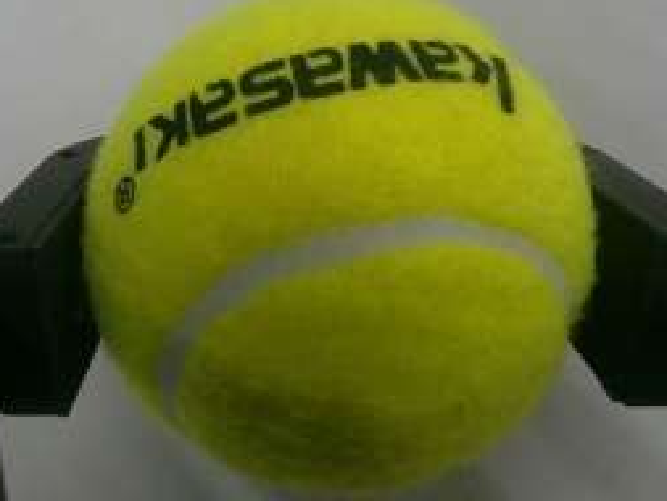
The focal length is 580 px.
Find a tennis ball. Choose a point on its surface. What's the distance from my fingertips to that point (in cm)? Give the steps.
Where the fingertips would meet: pixel (323, 217), depth: about 11.2 cm
Tennis ball: pixel (338, 214), depth: about 5.5 cm
Ahead = object depth - fingertip depth = 5.5 - 11.2 = -5.7 cm
Right of the fingertips: about -0.3 cm
Down from the fingertips: about -0.4 cm
Straight-line distance = sqrt(ahead^2 + right^2 + down^2) = sqrt((-5.7)^2 + (-0.3)^2 + (-0.4)^2) = 5.7 cm
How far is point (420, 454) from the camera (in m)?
0.062
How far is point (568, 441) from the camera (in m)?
0.106
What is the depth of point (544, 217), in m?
0.060
